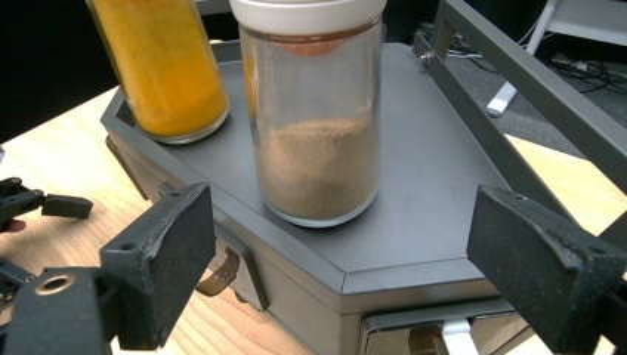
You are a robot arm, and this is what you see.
<question>Checking: how far is the orange-powder jar near 166,67 from my camera right now? Reply in plain English.</question>
<answer>Depth: 7.1 inches.</answer>
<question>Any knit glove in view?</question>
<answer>no</answer>
<question>How far is it from the brown-powder jar near 314,117 over to the spot at 36,241? Reply in plain English.</question>
<answer>Best guess: 13.2 inches.</answer>
